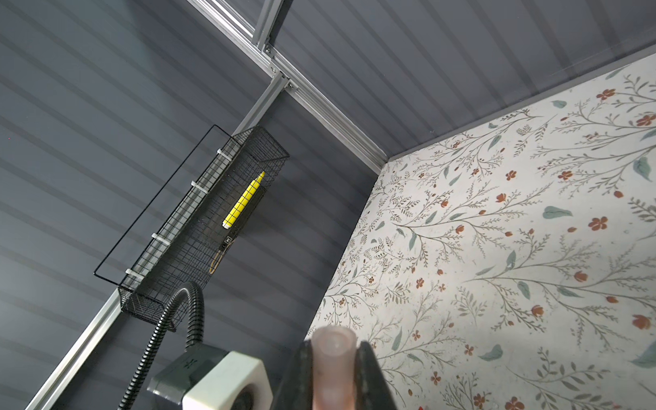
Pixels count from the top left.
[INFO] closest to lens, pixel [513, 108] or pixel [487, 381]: pixel [487, 381]
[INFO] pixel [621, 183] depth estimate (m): 0.285
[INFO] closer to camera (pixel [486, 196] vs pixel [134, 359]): pixel [486, 196]
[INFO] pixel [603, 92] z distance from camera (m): 0.360
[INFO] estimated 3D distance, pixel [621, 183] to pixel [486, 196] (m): 0.156
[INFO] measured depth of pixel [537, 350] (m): 0.268
